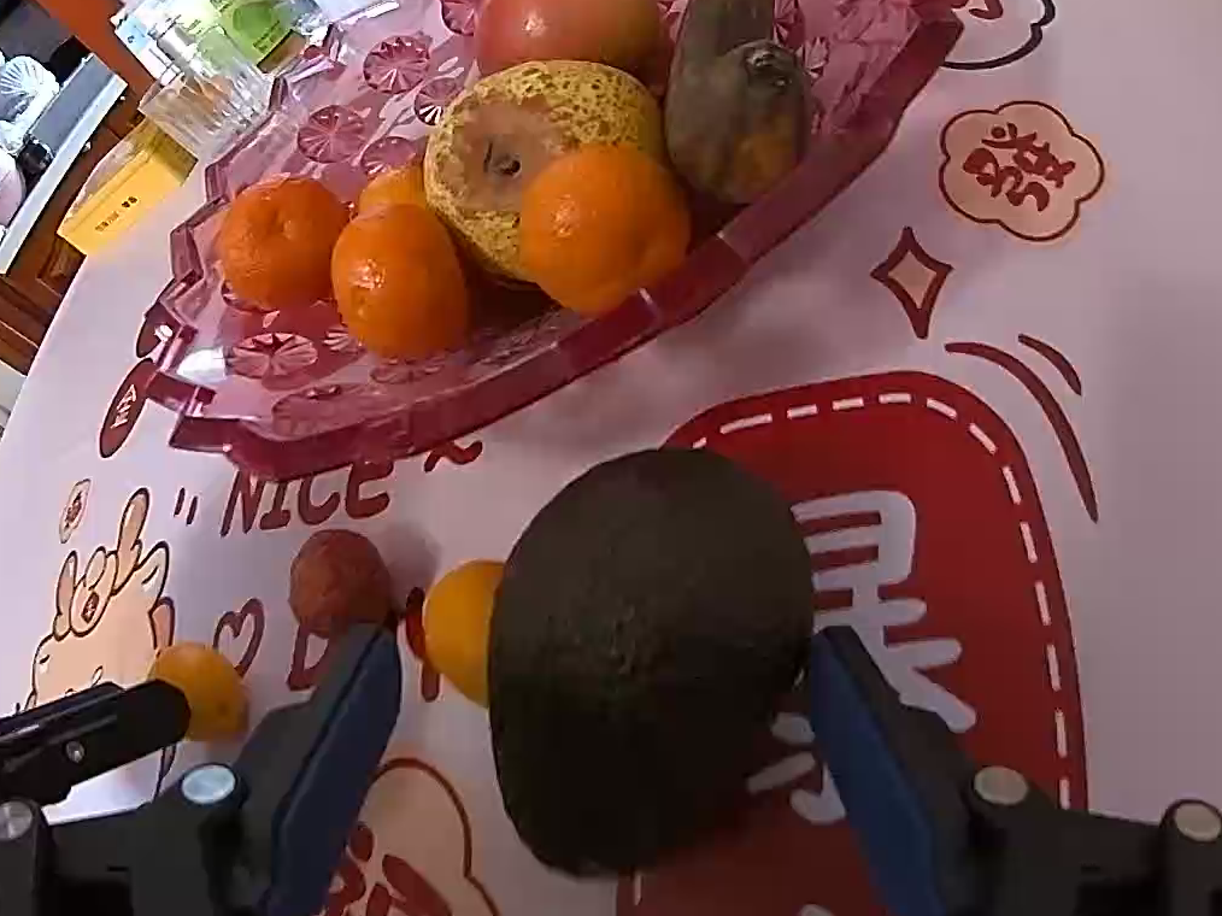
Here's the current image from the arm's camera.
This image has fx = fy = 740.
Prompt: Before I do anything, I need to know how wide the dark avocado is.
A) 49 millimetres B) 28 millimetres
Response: A

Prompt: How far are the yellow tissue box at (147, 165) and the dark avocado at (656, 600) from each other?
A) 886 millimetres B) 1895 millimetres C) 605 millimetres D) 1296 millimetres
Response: C

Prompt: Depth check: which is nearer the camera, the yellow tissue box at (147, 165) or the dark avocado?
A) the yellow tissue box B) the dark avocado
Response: B

